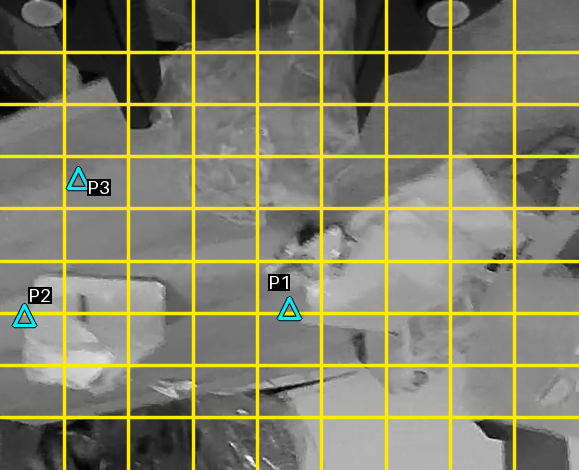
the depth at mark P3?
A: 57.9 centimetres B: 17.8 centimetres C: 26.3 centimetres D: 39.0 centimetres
C: 26.3 centimetres

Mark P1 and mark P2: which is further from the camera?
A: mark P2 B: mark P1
B: mark P1

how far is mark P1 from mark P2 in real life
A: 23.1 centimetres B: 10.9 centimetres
A: 23.1 centimetres

